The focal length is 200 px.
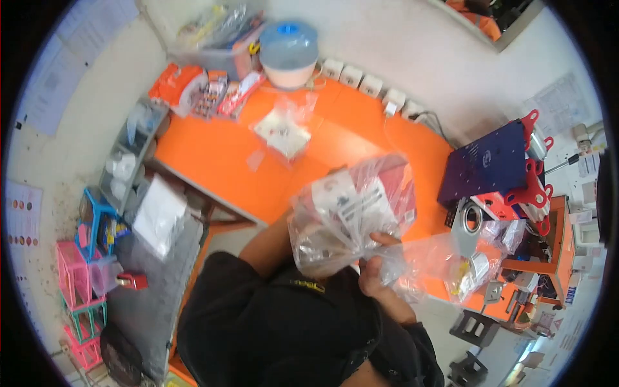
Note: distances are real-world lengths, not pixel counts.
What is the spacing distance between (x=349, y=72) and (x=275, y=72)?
302mm

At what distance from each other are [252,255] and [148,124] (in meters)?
0.74

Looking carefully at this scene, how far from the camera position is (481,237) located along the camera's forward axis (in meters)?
0.65

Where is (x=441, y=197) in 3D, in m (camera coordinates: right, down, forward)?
(0.547, -0.005, 0.688)

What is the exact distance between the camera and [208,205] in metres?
1.33

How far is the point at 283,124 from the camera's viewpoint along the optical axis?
2.051 feet

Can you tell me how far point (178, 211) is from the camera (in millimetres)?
619

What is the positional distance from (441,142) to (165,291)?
1.36m

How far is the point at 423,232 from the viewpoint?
0.71 m

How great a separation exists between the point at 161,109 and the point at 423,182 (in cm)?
113.2

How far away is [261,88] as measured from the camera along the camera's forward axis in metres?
0.70

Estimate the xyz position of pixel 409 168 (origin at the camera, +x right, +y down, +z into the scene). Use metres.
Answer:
(0.149, -0.045, 0.268)

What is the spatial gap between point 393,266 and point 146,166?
0.94 m

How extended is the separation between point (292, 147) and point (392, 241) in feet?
1.61

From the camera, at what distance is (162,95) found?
0.57 meters

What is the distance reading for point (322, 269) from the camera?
0.28m

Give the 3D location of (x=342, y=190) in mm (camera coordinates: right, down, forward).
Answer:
(48, -12, 288)

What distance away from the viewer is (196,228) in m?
0.64
